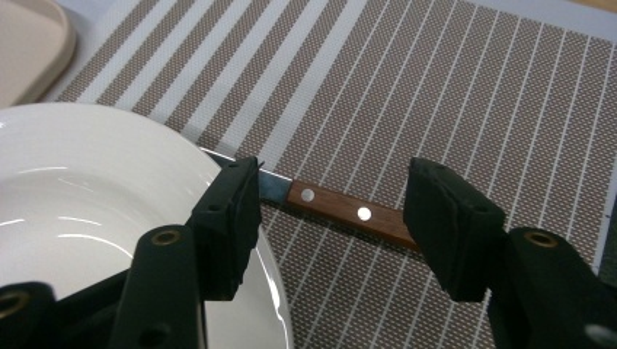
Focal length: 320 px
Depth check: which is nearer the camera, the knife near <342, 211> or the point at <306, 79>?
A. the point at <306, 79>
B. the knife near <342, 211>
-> B.
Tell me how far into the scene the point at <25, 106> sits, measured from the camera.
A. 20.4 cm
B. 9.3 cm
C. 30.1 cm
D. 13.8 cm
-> D.
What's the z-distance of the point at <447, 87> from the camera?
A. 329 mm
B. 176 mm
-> B.
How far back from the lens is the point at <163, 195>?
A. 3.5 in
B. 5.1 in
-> B.
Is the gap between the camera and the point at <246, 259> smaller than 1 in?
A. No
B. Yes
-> A.
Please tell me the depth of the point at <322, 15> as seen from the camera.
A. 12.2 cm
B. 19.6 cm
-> B.
